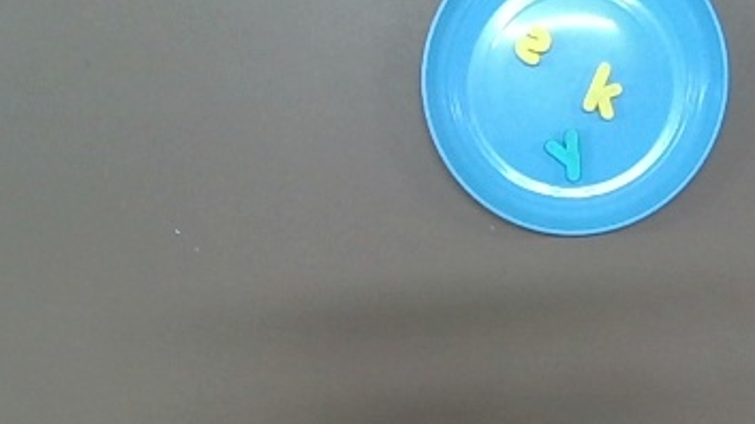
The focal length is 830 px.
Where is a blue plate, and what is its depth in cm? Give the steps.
Pixel: (471, 146)
Edge pixels: (422, 79), (728, 79)
Size in the image = 728 - 422 = 306 px
True size: about 19.8 cm
Distance = focal length * true size / size in the image = 830 * 19.8 / 306 = 53.7 cm
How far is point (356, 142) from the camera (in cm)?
56.4
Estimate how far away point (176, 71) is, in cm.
55.4
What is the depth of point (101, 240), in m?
0.57
